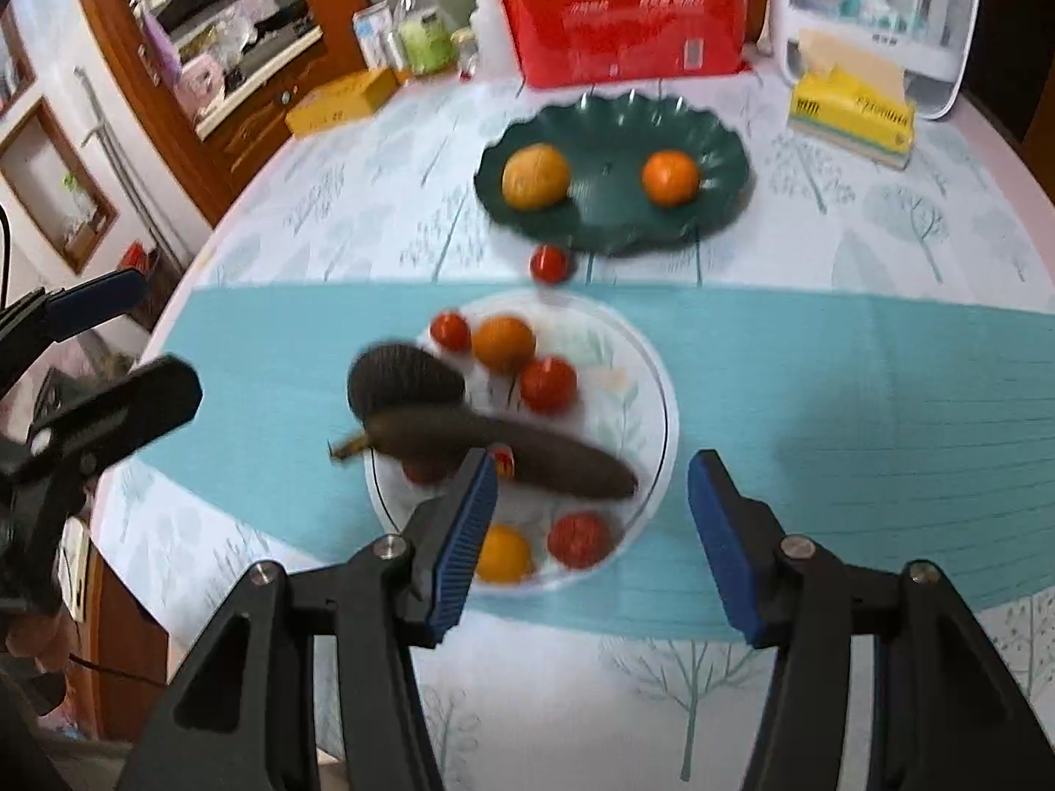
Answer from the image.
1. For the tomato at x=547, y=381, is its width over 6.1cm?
Nope
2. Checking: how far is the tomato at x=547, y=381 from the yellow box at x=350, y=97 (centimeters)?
59.5cm
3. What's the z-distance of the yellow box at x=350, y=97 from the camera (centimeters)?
54.3cm
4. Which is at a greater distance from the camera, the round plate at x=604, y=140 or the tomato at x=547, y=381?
The round plate
